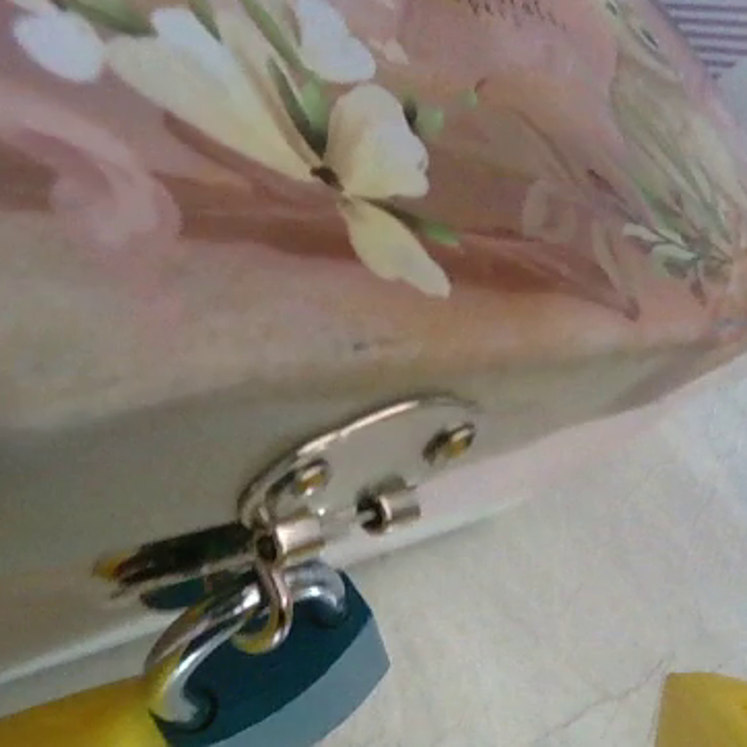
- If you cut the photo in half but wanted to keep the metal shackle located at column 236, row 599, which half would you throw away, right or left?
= right
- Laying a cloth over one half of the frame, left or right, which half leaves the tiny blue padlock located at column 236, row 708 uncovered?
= right
